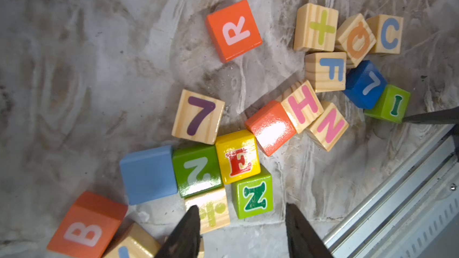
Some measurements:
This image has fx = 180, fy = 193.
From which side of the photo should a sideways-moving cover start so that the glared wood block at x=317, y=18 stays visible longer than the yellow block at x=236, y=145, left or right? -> left
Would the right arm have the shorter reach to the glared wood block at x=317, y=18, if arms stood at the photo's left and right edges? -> yes
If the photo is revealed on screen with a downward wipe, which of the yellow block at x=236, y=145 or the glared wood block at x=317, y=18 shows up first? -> the glared wood block
